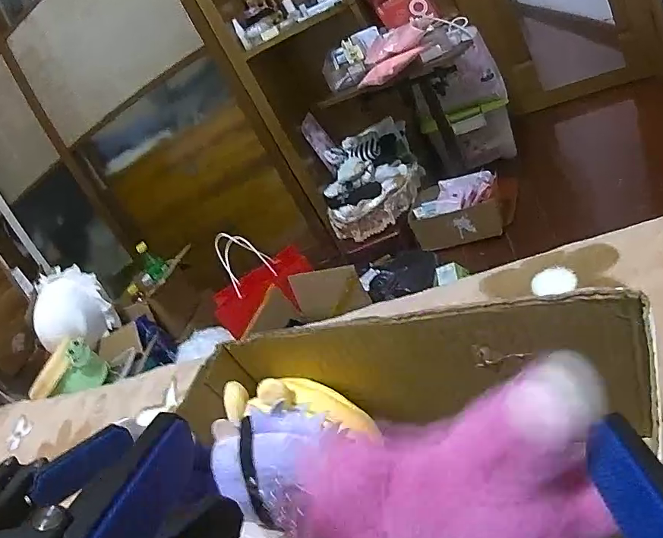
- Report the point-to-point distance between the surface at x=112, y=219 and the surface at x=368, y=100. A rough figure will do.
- roughly 1.0 m
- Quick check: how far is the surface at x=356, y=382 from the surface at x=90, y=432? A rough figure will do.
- roughly 0.4 m
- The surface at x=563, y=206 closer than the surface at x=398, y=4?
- yes
